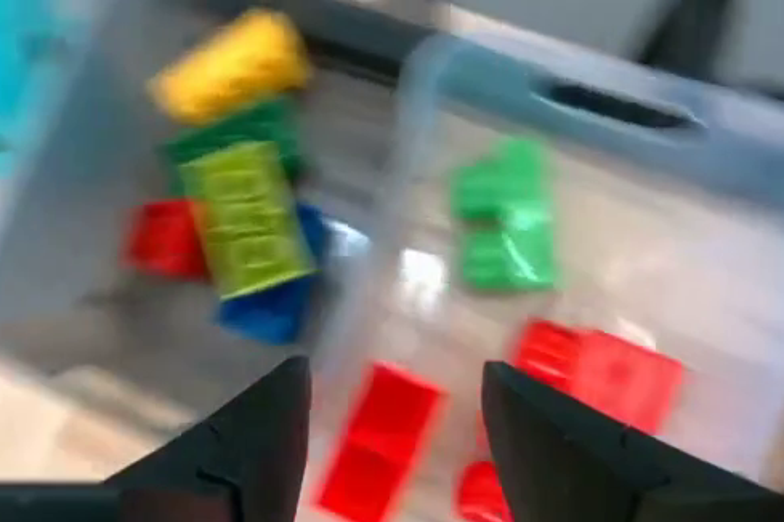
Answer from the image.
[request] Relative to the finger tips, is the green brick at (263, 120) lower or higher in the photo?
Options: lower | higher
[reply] higher
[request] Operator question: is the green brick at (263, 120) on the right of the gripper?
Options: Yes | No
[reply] No
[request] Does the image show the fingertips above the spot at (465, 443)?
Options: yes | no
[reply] yes
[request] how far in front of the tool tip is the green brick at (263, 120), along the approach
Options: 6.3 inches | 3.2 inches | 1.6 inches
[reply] 6.3 inches
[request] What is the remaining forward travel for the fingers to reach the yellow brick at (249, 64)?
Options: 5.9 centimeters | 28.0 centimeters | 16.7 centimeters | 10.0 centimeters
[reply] 16.7 centimeters
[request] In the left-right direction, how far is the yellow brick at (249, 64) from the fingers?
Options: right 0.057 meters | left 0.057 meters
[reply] left 0.057 meters
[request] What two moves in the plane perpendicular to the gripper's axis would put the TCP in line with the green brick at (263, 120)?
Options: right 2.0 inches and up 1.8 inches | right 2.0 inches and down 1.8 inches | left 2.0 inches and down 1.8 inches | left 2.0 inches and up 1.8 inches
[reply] left 2.0 inches and up 1.8 inches
